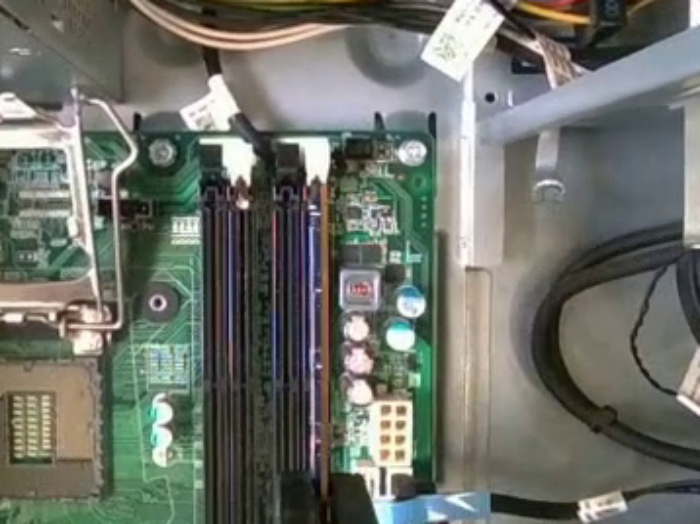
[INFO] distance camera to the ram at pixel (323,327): 0.213 m
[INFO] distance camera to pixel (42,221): 0.216 m
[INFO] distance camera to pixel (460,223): 0.239 m
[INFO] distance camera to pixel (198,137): 0.219 m
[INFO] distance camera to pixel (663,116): 0.246 m
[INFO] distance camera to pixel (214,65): 0.220 m
